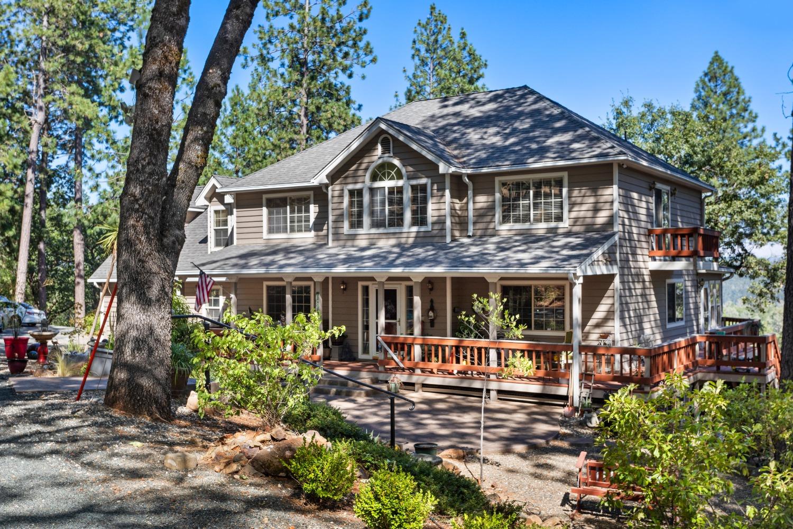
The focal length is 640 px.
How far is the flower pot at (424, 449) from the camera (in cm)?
839.1
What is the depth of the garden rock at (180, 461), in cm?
637.5
